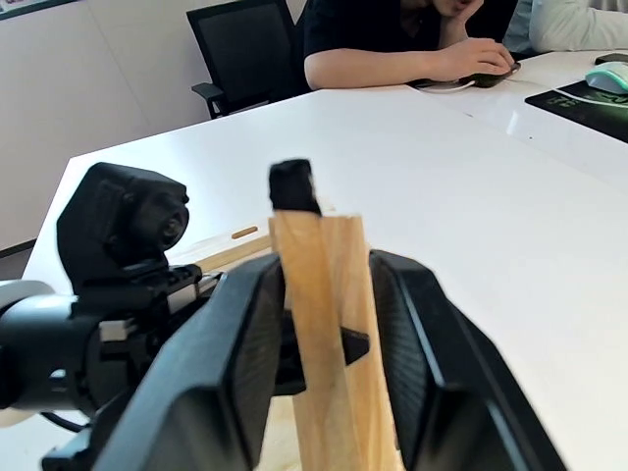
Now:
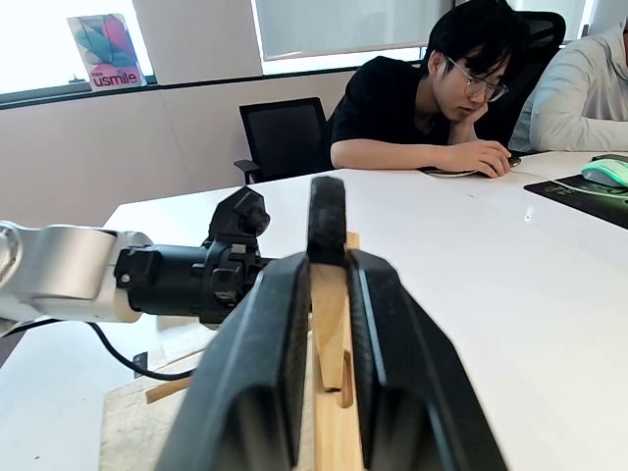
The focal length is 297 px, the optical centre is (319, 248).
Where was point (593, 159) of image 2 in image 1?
[597, 61]
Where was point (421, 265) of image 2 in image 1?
[419, 208]
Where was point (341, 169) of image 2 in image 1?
[319, 90]
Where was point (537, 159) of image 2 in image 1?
[537, 63]
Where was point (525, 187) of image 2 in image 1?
[526, 100]
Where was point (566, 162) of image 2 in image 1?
[569, 65]
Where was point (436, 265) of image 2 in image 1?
[435, 206]
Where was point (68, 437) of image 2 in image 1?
hidden
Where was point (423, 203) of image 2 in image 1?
[416, 129]
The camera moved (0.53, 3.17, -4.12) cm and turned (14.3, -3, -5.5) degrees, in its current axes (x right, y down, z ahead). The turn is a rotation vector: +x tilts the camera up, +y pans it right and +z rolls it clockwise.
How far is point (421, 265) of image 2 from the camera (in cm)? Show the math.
Same point in image 1: (419, 208)
Lens distortion: small
Corrected for the turn = (419, 208) rotated by (-14.3, 3, 5.5) degrees = (437, 293)
Parallax in y = 293 - 265 = 28 px
Pixels from centre = 293 - 248 = 45 px
Depth = (focal length * move down - pixels from centre * move ahead) / parallax = (297 * 3.17 - 45 * (-4.12)) / 28 = (941.49 - (-185.4)) / 28 = 1126.89 / 28 = 40.2 cm
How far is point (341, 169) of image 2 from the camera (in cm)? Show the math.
Same point in image 1: (319, 90)
Lens distortion: small
Corrected for the turn = (319, 90) rotated by (-14.3, 3, 5.5) degrees = (344, 177)
Parallax in y = 177 - 169 = 8 px, too small to triangulate
Depth by eye: about 79.5 cm
